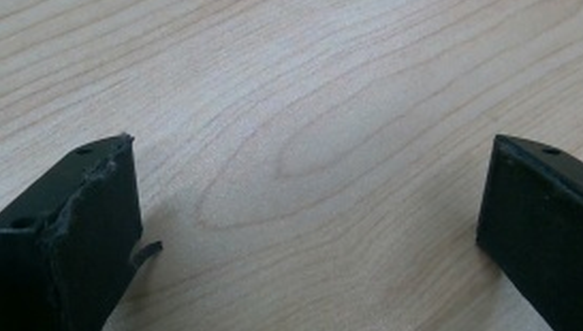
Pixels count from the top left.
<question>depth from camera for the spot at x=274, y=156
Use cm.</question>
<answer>The depth is 10.9cm.</answer>
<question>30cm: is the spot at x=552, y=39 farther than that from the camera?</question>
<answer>no</answer>
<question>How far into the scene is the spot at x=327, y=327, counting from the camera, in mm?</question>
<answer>Its depth is about 93mm.</answer>
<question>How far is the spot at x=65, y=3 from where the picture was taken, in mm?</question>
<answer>I'd say 128mm.</answer>
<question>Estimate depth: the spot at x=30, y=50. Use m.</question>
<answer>The spot at x=30, y=50 sits about 0.121m away.</answer>
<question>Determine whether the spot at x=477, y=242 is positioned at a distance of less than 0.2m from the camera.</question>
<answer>yes</answer>
